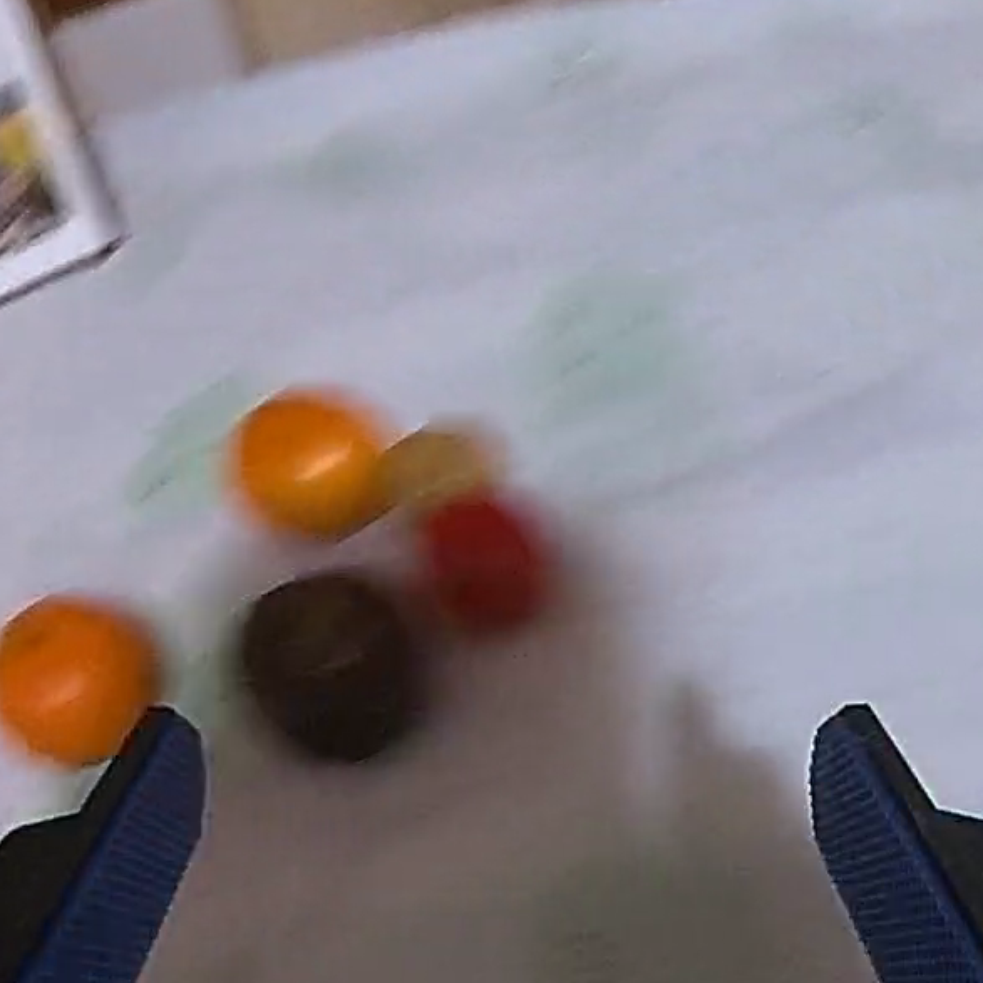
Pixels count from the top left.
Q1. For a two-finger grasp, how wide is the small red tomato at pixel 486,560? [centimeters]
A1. 2.5 cm.

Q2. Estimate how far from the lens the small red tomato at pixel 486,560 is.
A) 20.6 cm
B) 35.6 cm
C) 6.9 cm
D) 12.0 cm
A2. A

